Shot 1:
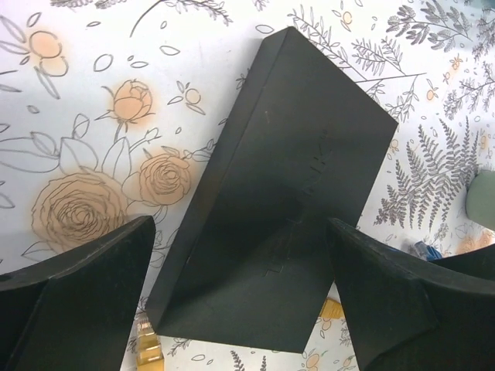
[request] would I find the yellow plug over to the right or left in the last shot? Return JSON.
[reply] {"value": "left"}
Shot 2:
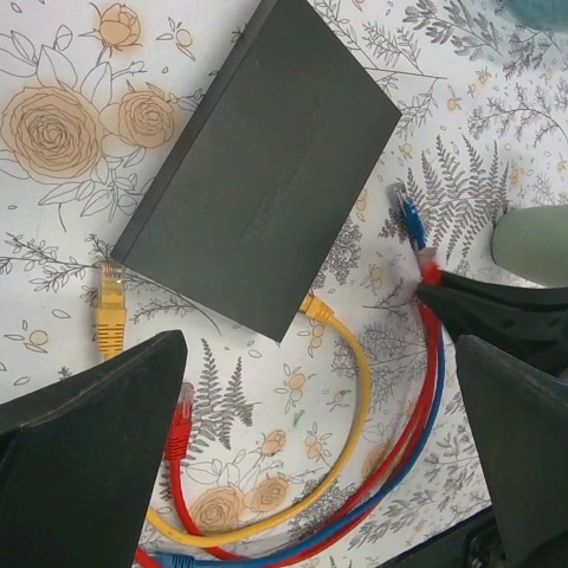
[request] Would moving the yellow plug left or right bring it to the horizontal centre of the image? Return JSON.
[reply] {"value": "right"}
